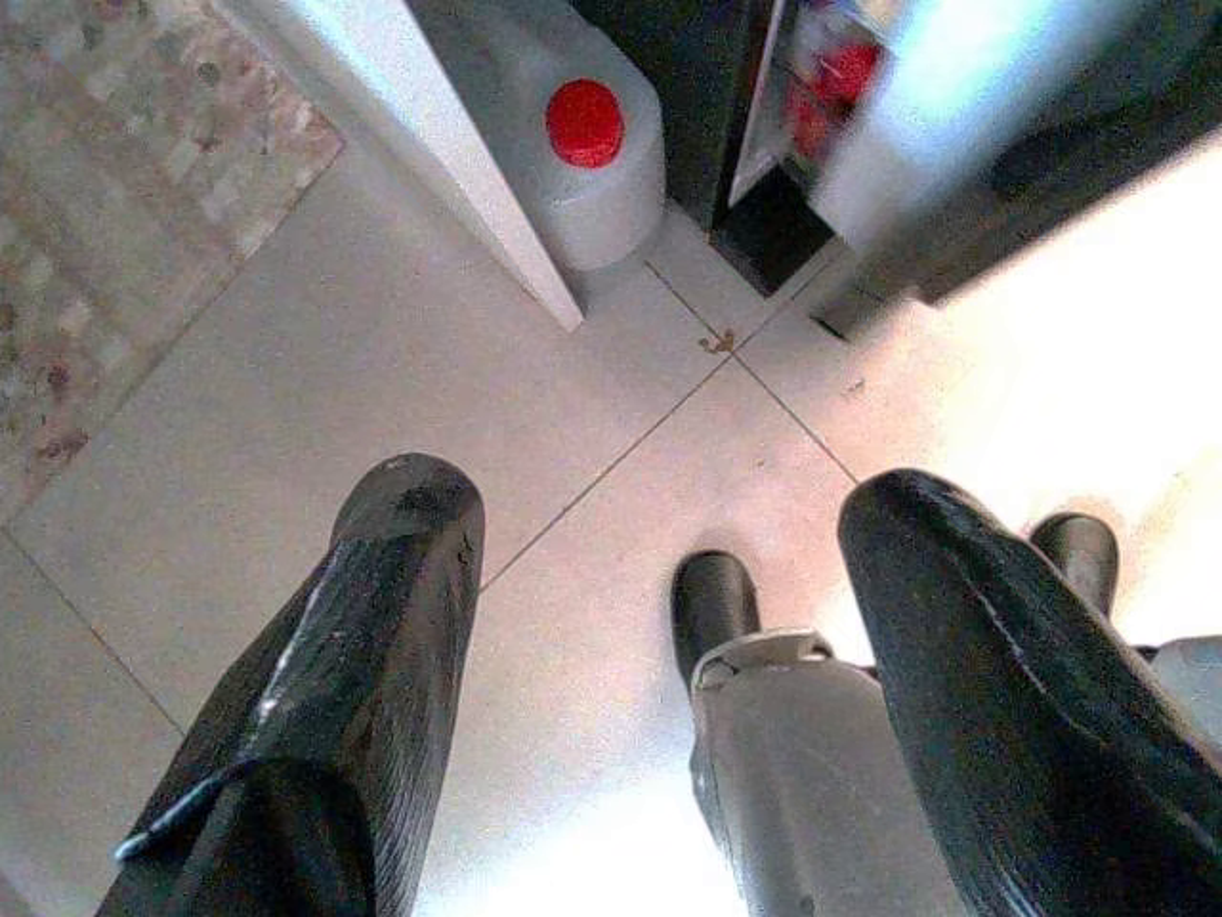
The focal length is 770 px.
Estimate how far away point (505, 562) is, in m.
0.67
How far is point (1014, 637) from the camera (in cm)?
6.6
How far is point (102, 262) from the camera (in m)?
0.71
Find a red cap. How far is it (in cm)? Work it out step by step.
Position in the image: (573, 134)
Opposite edges: (549, 133), (621, 115)
Size in the image = √((621 - 549)² + (133 - 115)²) = 74 px
Physical size ≈ 4.3 cm
Depth = focal length × physical size / size in the image = 770 × 4.3 / 74 = 44.7 cm
